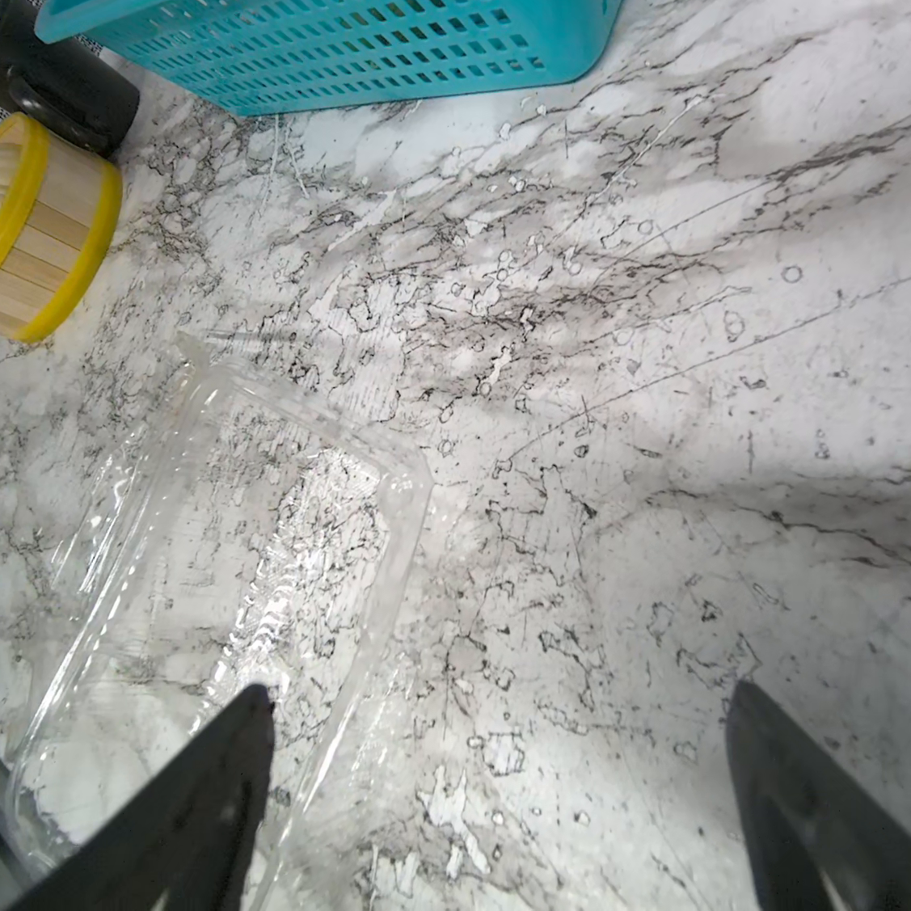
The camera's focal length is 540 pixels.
fingertip offset to the teal basket at x=285, y=27 = left by 10 centimeters, then up by 12 centimeters, then forward by 24 centimeters
the container at x=253, y=535 left/right of gripper = left
jaw tips to the container at x=253, y=535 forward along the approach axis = 14 centimeters
